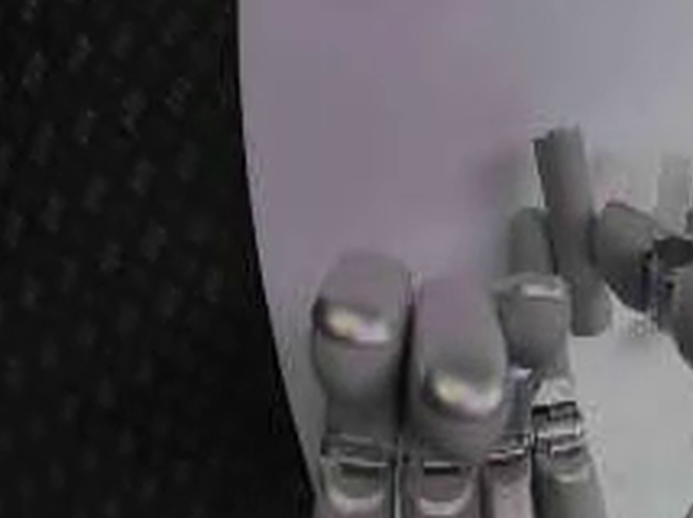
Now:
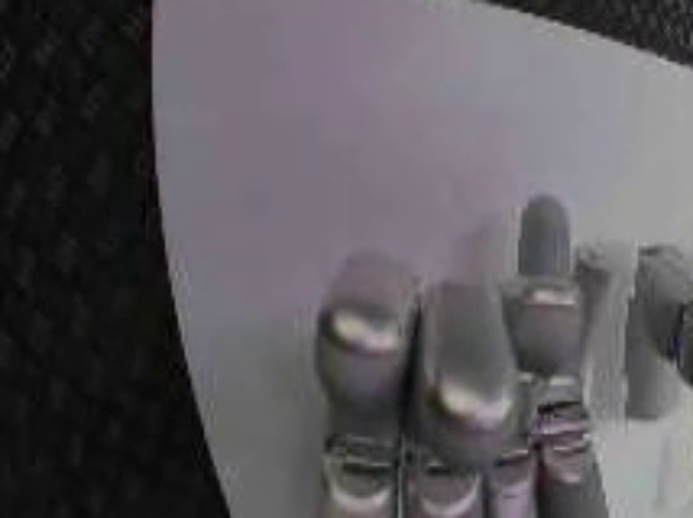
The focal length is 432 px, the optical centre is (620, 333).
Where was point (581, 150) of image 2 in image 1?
[646, 60]
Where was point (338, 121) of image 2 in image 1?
out of view
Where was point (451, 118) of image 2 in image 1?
[527, 9]
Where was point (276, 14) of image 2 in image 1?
out of view
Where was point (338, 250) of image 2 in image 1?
[411, 125]
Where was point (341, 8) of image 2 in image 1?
out of view
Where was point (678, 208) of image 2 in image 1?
out of view
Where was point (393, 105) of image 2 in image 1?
out of view
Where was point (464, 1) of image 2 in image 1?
out of view
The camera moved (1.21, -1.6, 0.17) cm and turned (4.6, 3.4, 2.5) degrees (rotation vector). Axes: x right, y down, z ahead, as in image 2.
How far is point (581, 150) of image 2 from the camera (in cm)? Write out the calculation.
Same point in image 1: (646, 60)
Lens distortion: too large to triangulate
Estimated depth ≈ 15.9 cm
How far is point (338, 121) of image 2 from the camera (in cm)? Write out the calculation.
Same point in image 1: out of view, so can't triangulate
Estimated depth ≈ 9.2 cm
